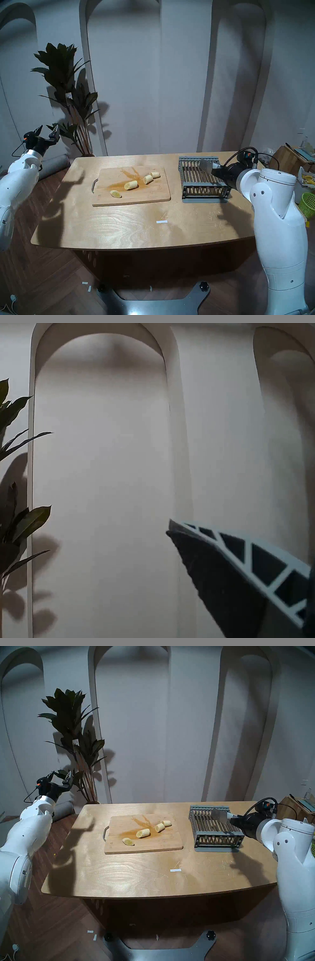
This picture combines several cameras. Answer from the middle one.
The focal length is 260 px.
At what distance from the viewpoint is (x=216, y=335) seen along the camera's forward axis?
151.6cm

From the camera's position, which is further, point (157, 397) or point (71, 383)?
point (157, 397)

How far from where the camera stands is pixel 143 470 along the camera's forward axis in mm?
1513

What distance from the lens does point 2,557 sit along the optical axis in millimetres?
968

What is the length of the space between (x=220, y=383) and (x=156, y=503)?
29.71 inches

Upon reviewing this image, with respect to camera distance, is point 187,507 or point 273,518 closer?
point 187,507

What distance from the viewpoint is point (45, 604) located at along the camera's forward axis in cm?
130.2

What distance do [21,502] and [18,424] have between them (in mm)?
371

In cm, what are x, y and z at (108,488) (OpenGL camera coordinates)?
(-25.6, -5.2, -144.2)

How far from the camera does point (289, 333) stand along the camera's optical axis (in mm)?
1943

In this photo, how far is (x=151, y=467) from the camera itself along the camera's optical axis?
60.23 inches

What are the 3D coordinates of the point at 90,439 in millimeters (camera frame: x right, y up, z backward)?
(-356, 222, -1420)

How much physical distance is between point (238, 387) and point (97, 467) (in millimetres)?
909

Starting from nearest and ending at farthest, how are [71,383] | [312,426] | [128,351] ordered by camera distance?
1. [71,383]
2. [128,351]
3. [312,426]

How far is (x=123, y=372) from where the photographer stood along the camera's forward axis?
1.506 meters

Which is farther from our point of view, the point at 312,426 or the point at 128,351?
the point at 312,426

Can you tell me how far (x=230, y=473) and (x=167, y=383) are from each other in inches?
24.73

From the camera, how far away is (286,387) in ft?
6.271

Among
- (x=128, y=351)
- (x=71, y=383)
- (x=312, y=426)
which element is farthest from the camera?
(x=312, y=426)

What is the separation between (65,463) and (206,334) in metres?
1.102

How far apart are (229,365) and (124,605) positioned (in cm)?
145.1

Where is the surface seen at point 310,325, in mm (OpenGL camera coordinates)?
(1151, 1071, -1815)

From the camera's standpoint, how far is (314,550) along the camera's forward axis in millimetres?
1895
